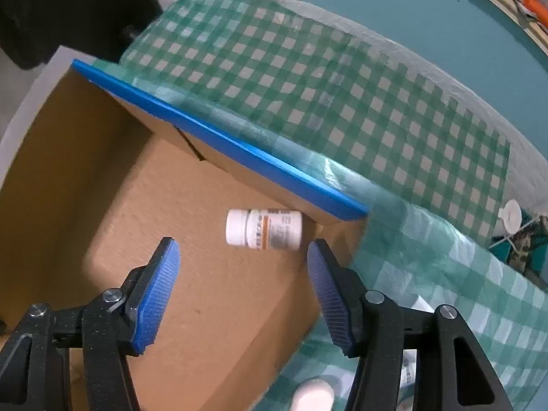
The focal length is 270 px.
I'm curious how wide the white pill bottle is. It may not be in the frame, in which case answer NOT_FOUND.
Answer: About 3.1 centimeters, judging by the image.
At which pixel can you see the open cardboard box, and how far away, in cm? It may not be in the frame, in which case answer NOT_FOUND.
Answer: (50, 174), 19.0 centimeters
